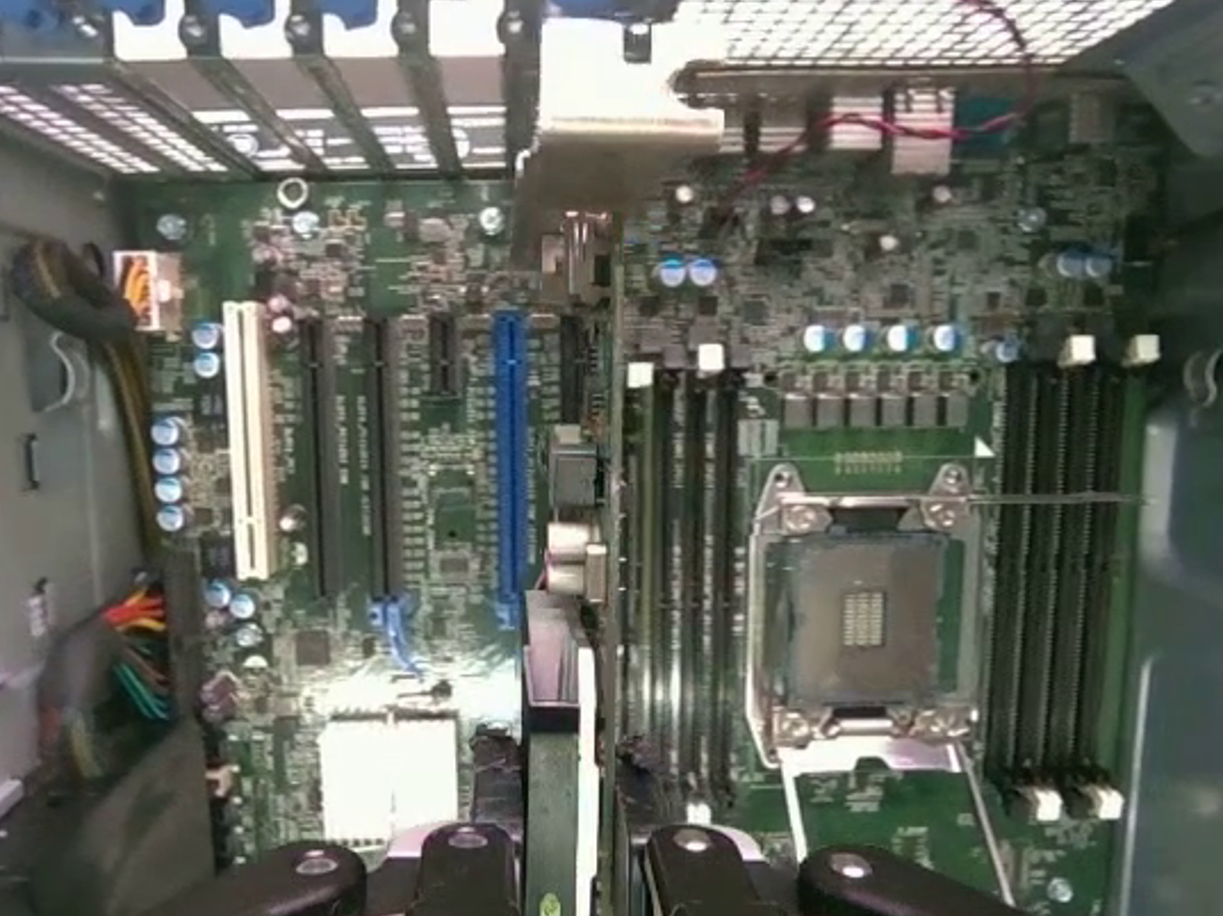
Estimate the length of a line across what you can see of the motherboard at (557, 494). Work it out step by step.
Physical span: about 31.9 cm
Endpoints: (158, 477), (1134, 519)
Apparent span = sqrt((1134 - 158)^2 + (519 - 477)^2) = 977 px
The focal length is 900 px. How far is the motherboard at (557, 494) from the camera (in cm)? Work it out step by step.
Distance from the camera = focal length * physical span / apparent span = 900 * 31.9 / 977 = 29.4 cm
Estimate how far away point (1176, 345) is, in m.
0.276
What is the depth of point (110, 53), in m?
0.173
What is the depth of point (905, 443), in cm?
29.0
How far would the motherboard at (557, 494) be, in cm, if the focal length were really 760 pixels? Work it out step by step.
Distance from the camera = focal length * physical span / apparent span = 760 * 31.9 / 977 = 24.8 cm
